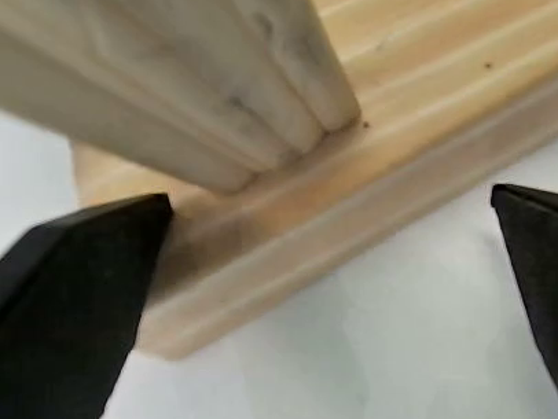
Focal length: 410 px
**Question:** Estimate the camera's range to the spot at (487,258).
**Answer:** 10.8 cm.

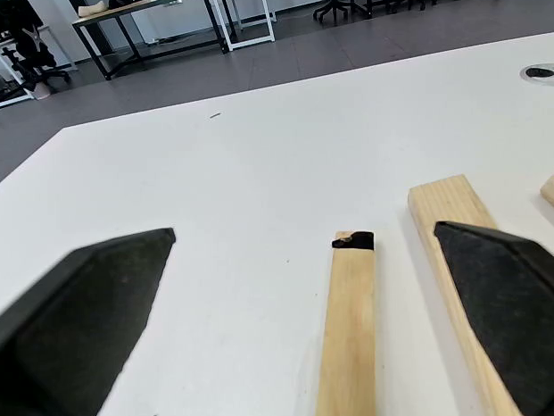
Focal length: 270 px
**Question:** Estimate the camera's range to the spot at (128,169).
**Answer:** 37.5 cm.

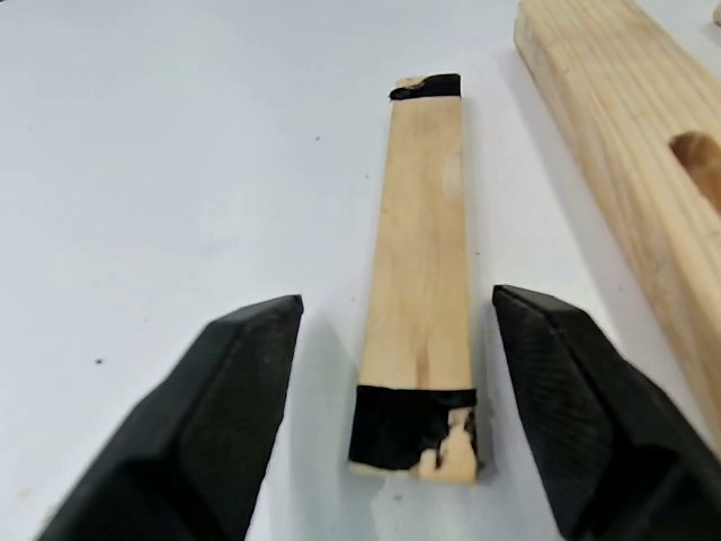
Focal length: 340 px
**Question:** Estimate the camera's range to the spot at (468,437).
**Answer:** 8.0 cm.

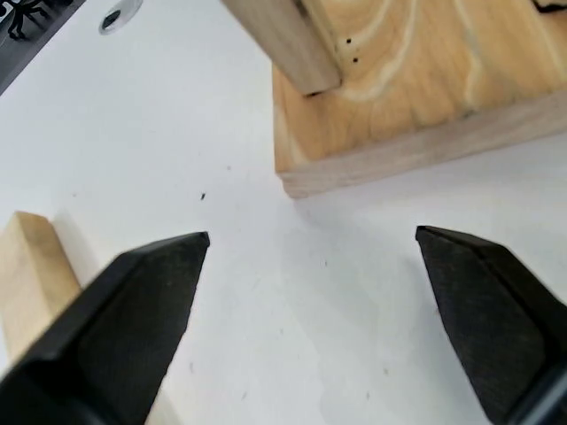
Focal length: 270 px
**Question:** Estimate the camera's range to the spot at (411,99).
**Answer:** 10.6 cm.

